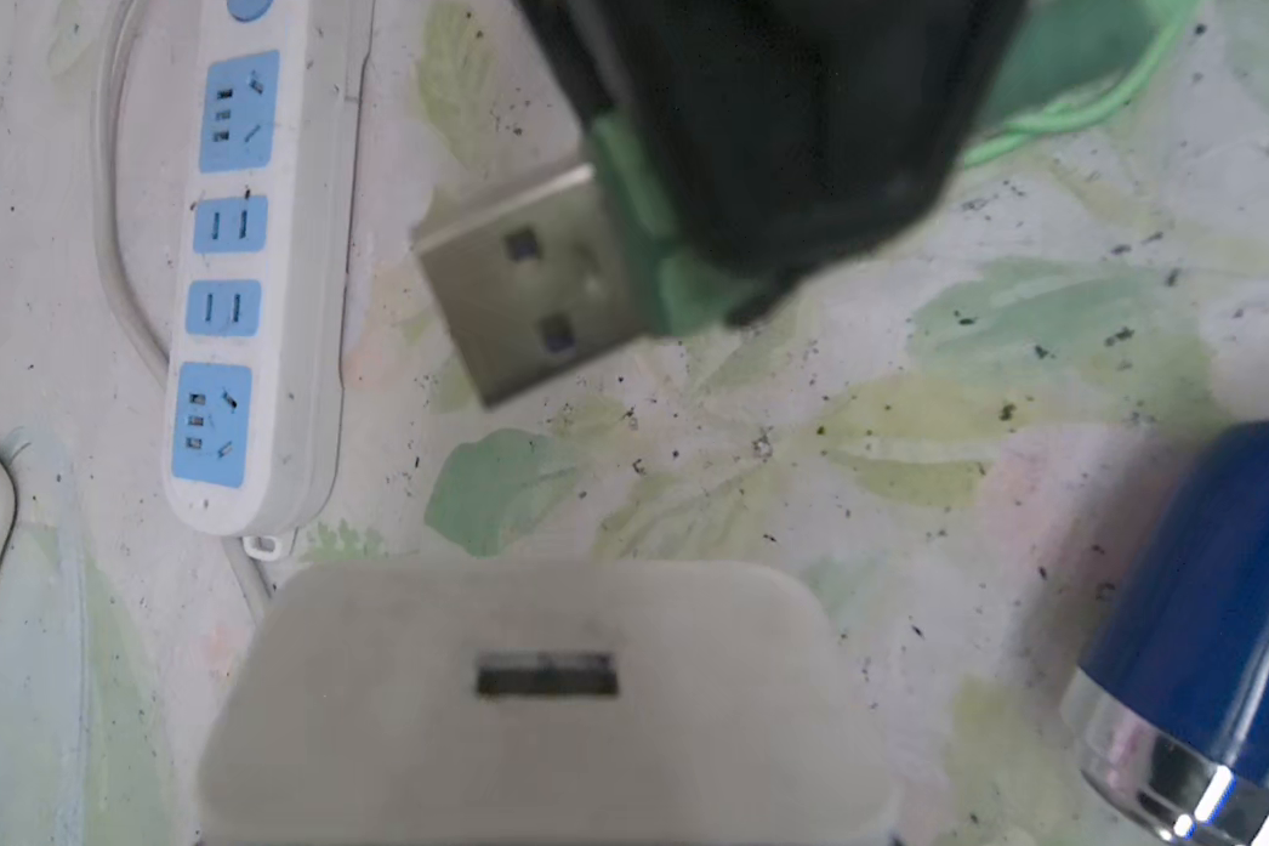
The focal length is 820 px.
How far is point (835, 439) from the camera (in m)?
0.18
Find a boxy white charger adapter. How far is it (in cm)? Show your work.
Location: (545, 772)
Endpoints: (204, 825), (893, 825)
Size in pixels = 893 - 204 = 689 px
Real size ≈ 5.4 cm
Distance = focal length * real size / size in pixels = 820 * 5.4 / 689 = 6.4 cm
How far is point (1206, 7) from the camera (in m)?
0.16
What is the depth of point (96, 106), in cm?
33.6
